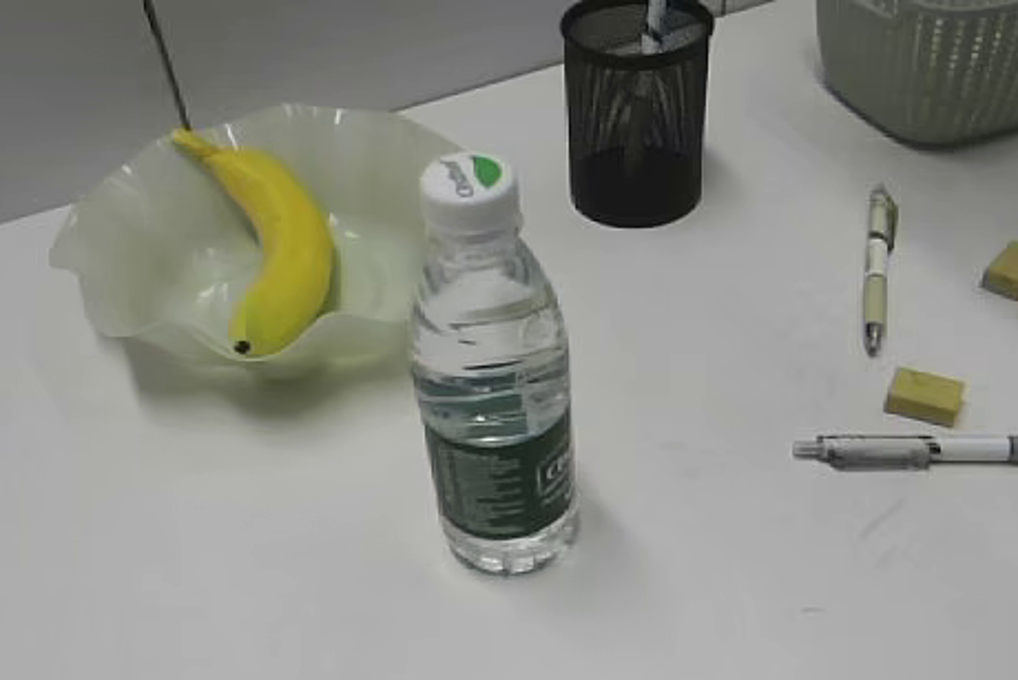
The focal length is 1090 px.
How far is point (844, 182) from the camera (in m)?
0.64
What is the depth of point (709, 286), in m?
0.58
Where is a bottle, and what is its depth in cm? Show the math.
Position in the image: (492, 344)
Endpoints: (412, 367), (567, 358)
Apparent size = sqrt((567 - 412)^2 + (367 - 358)^2) = 155 px
Actual size: about 5.5 cm
Depth = focal length * actual size / apparent size = 1090 * 5.5 / 155 = 38.7 cm
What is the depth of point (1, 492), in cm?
50.0
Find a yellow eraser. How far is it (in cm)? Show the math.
Position in the image: (921, 397)
Endpoints: (891, 389), (962, 405)
Apparent size = sqrt((962 - 891)^2 + (405 - 389)^2) = 73 px
Actual size: about 3.2 cm
Depth = focal length * actual size / apparent size = 1090 * 3.2 / 73 = 47.8 cm
